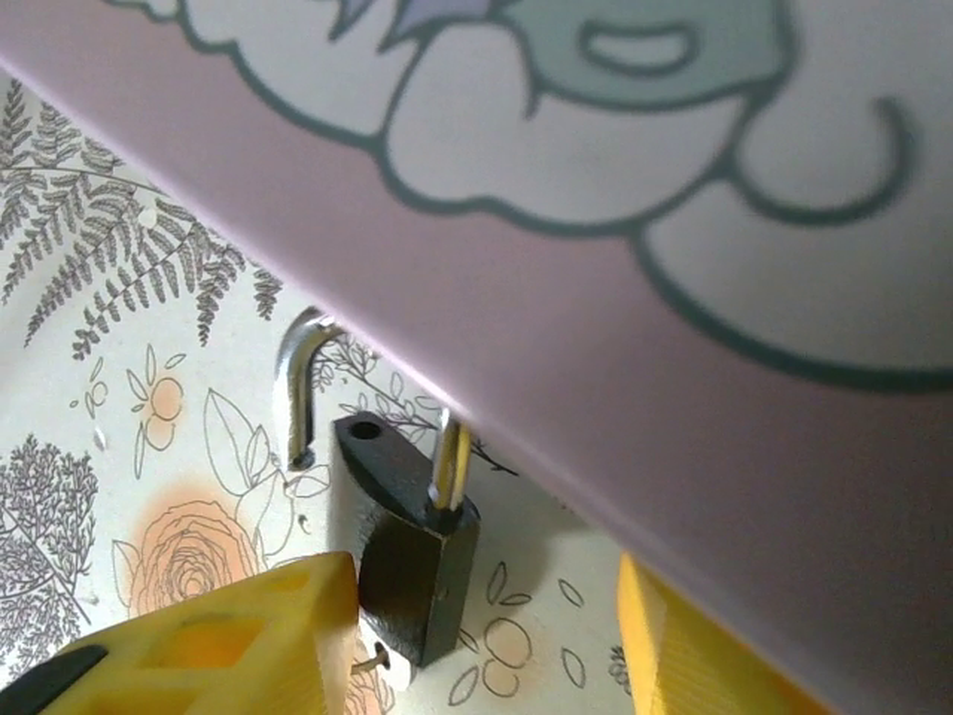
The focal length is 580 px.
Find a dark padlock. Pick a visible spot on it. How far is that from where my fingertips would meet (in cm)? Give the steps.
Where the fingertips would meet: at (488, 578), depth ≈ 9.3 cm
Dark padlock: at (405, 520), depth ≈ 8.5 cm
Ahead = object depth - fingertip depth = 8.5 - 9.3 = -0.8 cm
Right of the fingertips ≈ -1.2 cm
Down from the fingertips ≈ -1.2 cm
Straight-line distance = sqrt(ahead^2 + right^2 + down^2) = sqrt((-0.8)^2 + (-1.2)^2 + (-1.2)^2) = 1.9 cm
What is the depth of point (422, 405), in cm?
11.4
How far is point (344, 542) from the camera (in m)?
0.10
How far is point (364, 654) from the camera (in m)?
0.11
